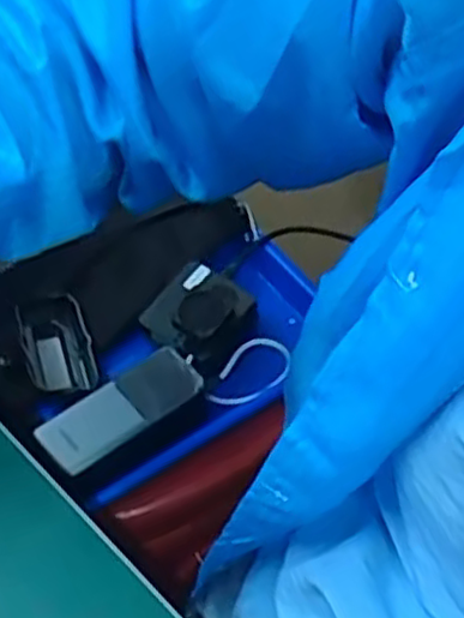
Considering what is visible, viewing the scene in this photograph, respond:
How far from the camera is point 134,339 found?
0.70 m

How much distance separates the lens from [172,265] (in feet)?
2.52

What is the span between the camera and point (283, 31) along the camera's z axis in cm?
27.0

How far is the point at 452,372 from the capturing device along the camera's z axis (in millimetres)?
238

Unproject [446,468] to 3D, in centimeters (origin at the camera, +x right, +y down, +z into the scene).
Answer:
(6.8, 5.0, 25.1)

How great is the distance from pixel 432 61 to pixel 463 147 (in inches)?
1.06

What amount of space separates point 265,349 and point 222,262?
0.381 feet

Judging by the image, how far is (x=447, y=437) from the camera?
0.811 feet

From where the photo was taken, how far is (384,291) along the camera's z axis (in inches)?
9.69

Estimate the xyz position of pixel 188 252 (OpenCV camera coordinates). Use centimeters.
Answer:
(-3.8, -4.9, 77.1)

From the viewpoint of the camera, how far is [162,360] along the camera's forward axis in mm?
654

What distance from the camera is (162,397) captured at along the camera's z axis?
24.76 inches

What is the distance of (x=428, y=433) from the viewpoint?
10.06 inches

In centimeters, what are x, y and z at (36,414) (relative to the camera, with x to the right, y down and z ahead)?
(-15.2, 8.4, 64.9)
